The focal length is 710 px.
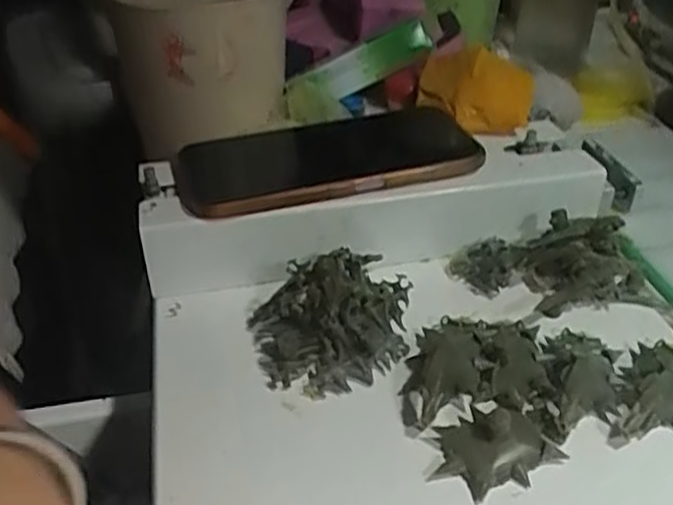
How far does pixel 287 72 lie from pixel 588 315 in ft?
0.884

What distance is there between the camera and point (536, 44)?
0.648m

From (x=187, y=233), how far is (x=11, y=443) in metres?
0.212

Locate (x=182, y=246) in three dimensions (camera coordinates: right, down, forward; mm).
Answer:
(-78, -3, 362)

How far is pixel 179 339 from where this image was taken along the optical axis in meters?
0.375

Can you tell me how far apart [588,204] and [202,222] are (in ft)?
0.711

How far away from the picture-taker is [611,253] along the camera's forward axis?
1.288 feet

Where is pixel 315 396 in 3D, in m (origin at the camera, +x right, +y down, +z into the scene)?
(-0.009, 0.065, 0.320)

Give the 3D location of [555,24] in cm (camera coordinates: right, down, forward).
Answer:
(19.1, -19.9, 62.2)

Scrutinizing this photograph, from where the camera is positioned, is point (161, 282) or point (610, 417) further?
point (161, 282)

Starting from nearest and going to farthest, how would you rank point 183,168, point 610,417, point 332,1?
1. point 610,417
2. point 183,168
3. point 332,1

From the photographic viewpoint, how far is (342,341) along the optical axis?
33.7cm

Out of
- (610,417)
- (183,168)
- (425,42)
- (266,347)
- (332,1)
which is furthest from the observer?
(332,1)

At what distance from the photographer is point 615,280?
0.370 m

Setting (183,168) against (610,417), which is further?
(183,168)

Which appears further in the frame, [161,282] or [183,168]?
[183,168]

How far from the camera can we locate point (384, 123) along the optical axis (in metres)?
0.479

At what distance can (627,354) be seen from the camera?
13.16 inches

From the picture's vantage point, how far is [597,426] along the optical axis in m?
0.304

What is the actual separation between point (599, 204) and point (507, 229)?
2.20 inches

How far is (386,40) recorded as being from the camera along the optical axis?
482mm

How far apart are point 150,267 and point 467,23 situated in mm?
406

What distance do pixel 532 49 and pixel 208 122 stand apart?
30.5 cm
